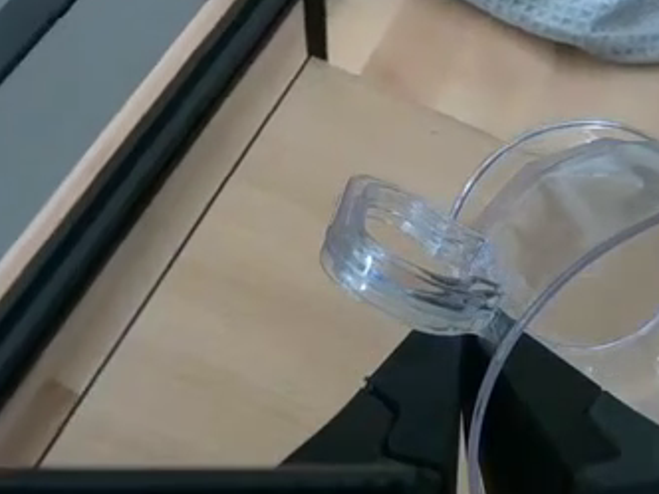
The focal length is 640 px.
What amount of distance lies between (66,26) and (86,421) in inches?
54.91

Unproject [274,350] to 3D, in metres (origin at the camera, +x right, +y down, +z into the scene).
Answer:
(-0.020, 0.038, 0.246)

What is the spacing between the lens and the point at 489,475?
0.087m

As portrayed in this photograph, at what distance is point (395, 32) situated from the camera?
0.352m

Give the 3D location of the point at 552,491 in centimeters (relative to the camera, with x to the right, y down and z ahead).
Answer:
(2.2, 2.4, 6.2)

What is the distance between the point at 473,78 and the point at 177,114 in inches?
6.09

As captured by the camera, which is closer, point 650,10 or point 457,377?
point 457,377

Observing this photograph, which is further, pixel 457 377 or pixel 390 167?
pixel 390 167

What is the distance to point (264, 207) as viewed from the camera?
0.267 meters

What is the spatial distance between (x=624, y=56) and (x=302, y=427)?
0.263 metres

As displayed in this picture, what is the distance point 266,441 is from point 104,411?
0.192 ft

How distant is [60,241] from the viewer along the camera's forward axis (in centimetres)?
29.3

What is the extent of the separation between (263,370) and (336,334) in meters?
0.030

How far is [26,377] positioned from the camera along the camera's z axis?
29.0 cm

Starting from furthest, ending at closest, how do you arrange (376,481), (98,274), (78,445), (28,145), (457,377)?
1. (28,145)
2. (98,274)
3. (78,445)
4. (457,377)
5. (376,481)

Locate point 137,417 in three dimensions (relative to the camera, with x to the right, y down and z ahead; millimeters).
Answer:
(-67, 60, 239)

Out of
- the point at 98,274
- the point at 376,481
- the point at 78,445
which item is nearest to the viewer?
the point at 376,481

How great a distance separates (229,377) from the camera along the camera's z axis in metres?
0.243

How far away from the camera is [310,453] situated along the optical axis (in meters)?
0.062

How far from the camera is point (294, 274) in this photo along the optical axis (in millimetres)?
257

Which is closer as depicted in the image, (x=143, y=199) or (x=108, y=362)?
(x=108, y=362)

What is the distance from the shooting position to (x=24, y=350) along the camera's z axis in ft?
0.917

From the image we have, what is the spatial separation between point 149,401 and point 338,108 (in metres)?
0.142
